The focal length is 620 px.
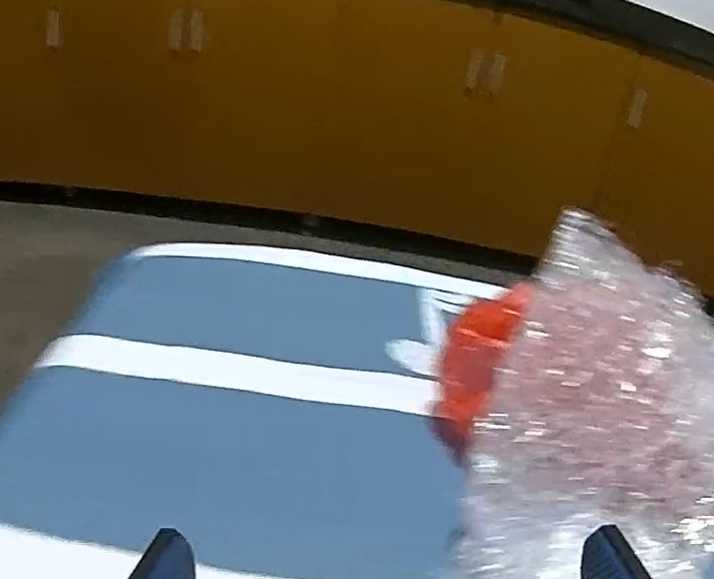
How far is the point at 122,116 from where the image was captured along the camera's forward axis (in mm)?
1593

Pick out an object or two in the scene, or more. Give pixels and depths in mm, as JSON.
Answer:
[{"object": "blue striped table", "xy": [244, 450], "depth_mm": 261}]

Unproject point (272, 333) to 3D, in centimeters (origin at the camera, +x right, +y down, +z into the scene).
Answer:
(-4.8, 2.4, 34.8)

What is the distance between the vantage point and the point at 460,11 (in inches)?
55.92

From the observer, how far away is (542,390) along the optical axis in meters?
0.209

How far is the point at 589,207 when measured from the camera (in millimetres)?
1619

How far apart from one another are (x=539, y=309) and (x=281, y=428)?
130mm

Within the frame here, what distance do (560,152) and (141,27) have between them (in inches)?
45.60

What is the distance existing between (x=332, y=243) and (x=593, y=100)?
0.816 metres

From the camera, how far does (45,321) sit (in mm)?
1229

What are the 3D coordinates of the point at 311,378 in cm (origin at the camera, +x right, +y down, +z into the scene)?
(-2.4, 4.5, 31.5)

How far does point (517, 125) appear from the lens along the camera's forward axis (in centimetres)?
153.9

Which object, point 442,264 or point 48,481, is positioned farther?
point 442,264

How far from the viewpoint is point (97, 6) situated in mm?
1450

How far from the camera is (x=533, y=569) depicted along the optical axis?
0.177 m

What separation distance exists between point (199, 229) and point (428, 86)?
2.431 ft

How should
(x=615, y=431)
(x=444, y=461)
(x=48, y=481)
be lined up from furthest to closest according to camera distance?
(x=444, y=461) → (x=48, y=481) → (x=615, y=431)

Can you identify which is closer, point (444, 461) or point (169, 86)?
point (444, 461)
